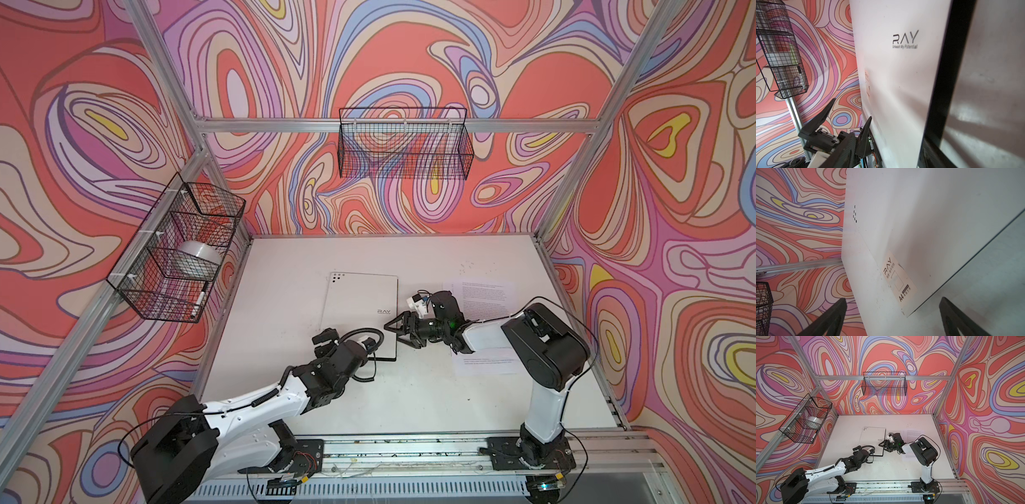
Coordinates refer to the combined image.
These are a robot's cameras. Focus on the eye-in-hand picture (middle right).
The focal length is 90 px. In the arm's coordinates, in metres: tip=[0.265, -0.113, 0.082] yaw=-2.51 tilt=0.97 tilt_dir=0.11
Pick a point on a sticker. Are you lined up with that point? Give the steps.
Sticker: pixel (899, 280)
Spot straight below the gripper: (928, 286)
Error right in the picture ≈ -0.061 m
Error up in the picture ≈ -0.007 m (measured parallel to the ground, though from here the point appears above the landing spot)
Picture right, in the arm's axes = (cos(yaw), sin(yaw)) = (cos(-2.51), sin(-2.51)) = (-0.807, -0.590)
Picture up, in the arm's axes = (-sin(yaw), cos(yaw)) = (0.590, -0.807)
Move = error right · picture right + error up · picture up = -0.061 · (-0.807, -0.590) + (-0.007) · (0.590, -0.807) = (0.045, 0.042) m
Target = tip + move = (0.265, -0.113) + (0.045, 0.042) = (0.310, -0.071) m
Distance to move = √(0.045² + 0.042²) = 0.062 m
Lined up (within 0.02 m)? 0.062 ≥ 0.02, so no
